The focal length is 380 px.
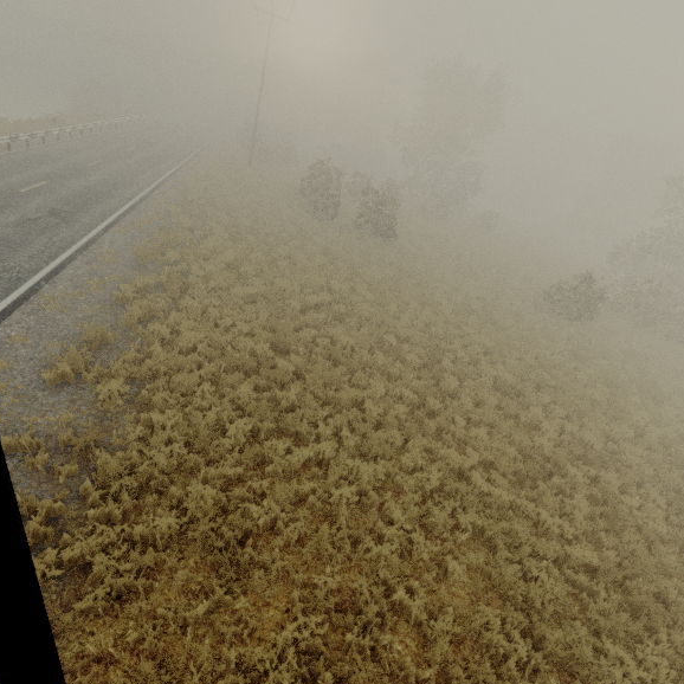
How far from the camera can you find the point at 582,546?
735 centimetres

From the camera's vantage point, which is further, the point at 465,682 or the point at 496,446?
the point at 496,446

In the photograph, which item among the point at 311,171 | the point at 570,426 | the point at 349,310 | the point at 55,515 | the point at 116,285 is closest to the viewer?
the point at 55,515

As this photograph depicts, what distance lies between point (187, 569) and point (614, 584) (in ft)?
27.2

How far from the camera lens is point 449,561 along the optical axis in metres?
6.65

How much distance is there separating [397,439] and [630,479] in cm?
637

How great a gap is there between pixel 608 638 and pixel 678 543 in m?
4.28

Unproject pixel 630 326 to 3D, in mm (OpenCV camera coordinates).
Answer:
(17532, -958, 22594)

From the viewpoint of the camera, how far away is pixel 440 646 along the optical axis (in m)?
5.55

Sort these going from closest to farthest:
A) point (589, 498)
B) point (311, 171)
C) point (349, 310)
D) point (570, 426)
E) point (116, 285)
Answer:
point (589, 498), point (570, 426), point (116, 285), point (349, 310), point (311, 171)

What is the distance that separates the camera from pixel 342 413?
979 centimetres

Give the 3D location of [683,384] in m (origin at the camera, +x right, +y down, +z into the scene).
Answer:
(15.44, 1.91, 16.67)

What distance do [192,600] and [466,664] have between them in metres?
4.31

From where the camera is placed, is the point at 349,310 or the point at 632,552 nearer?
the point at 632,552

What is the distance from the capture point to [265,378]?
10.1 meters

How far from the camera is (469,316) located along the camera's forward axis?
59.6ft
